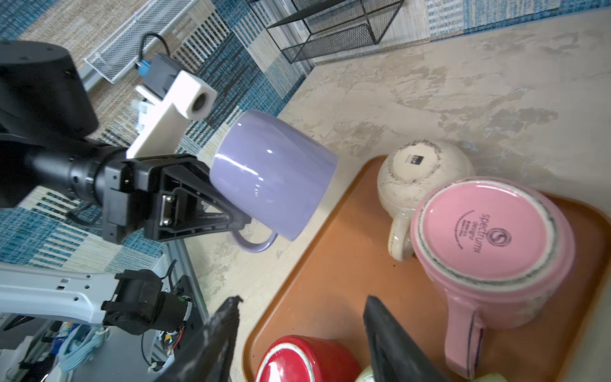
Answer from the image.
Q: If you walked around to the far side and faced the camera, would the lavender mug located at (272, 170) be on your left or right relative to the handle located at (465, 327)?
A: Right.
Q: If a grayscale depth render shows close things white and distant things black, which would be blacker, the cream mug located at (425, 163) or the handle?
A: The cream mug.
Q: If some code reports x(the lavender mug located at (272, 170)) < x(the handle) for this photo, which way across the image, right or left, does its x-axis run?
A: Right.
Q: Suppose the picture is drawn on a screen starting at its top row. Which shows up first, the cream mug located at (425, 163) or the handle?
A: The cream mug.
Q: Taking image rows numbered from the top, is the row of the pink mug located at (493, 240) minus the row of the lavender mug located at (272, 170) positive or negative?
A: Positive.
